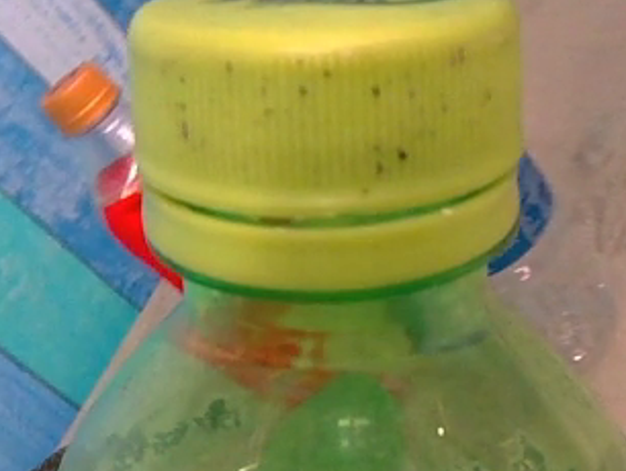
Question: What's the distance between the point at (584, 414) and the point at (426, 91)?
[1] 22mm
[2] 13mm
[3] 38mm
[4] 7mm
Answer: [3] 38mm

Question: Estimate depth: the point at (56, 209).
[1] 1520mm
[2] 415mm
[3] 986mm
[4] 640mm
Answer: [4] 640mm

Question: What distance is the point at (154, 359) from the camera at?
[1] 56mm
[2] 79mm
Answer: [2] 79mm

